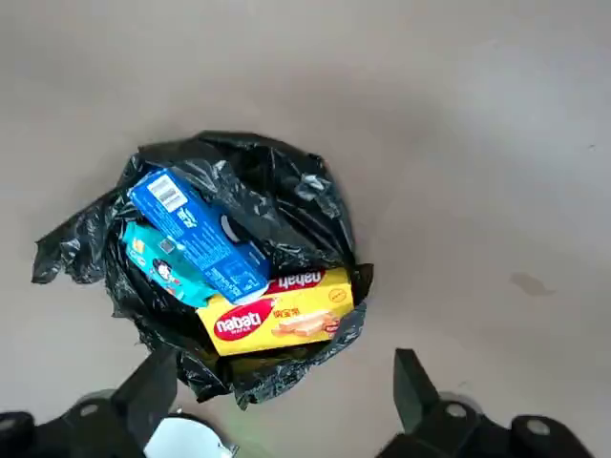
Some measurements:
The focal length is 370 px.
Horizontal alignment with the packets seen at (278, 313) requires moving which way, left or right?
Left, as far as I can tell.

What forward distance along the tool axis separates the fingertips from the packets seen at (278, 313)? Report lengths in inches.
12.6 in ahead.

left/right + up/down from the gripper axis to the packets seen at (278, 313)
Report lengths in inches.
Go 1.4 in left and 3.7 in down.

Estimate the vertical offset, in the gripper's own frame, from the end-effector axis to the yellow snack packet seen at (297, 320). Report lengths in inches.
Move the gripper 4.1 in down.

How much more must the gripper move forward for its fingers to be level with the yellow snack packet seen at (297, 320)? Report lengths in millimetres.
Estimated 322 mm.

